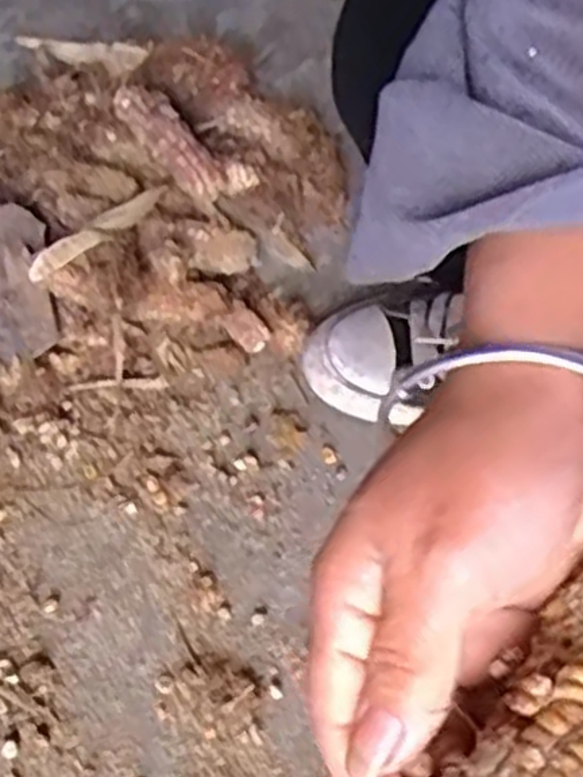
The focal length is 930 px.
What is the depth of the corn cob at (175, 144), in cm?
63.0
